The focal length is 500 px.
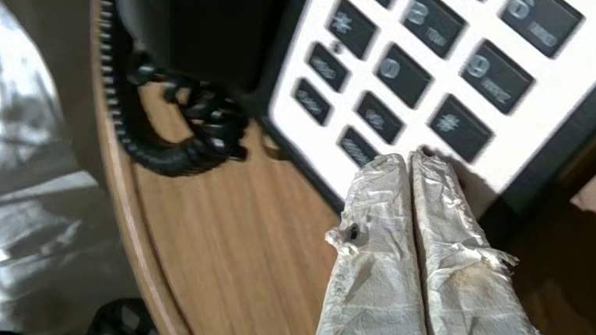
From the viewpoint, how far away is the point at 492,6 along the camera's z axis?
104mm

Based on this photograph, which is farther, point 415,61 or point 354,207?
point 415,61

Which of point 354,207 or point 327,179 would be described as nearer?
point 354,207

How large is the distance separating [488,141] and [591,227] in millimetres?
50

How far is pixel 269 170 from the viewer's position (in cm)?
22.0

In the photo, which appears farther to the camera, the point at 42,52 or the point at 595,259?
the point at 42,52

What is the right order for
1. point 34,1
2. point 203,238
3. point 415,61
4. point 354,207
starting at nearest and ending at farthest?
point 354,207 → point 415,61 → point 203,238 → point 34,1

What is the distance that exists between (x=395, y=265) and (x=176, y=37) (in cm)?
10.0

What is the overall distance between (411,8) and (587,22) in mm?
40

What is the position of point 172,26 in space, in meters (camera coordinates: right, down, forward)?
(-0.034, -0.039, 0.149)

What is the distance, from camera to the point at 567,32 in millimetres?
93

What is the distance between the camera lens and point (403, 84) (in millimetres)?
125

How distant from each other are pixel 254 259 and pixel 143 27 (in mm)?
117

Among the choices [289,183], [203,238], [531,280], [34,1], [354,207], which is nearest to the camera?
[354,207]

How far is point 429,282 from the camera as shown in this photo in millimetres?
83

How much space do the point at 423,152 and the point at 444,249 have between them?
36 mm

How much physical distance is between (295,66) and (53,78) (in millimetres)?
347

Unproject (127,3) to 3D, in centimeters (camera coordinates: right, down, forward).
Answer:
(-4.9, -4.7, 15.7)

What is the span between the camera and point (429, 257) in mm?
87

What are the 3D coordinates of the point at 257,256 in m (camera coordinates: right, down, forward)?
(-0.018, 0.041, 0.234)

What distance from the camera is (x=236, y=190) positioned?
0.237 meters

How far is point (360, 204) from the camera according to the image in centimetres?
10.1

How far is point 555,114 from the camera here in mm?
99
